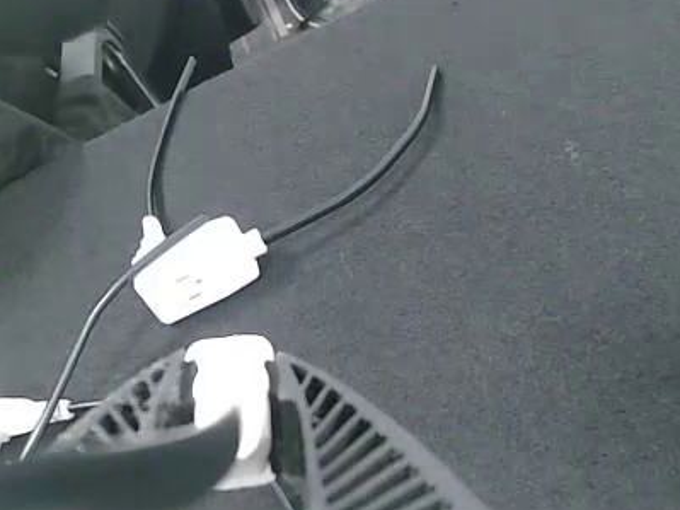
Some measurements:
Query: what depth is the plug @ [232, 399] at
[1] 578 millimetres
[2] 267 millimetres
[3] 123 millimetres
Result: 3
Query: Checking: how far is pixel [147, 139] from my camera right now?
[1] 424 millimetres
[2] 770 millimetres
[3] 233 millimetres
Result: 1
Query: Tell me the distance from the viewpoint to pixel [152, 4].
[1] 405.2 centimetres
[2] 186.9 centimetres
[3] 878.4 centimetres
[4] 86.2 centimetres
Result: 4
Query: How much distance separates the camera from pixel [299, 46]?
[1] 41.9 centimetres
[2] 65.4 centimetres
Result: 1
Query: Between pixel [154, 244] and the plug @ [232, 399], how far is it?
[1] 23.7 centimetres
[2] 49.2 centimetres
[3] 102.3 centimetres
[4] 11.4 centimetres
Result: 1
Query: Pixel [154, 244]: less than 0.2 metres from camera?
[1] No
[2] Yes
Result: 1
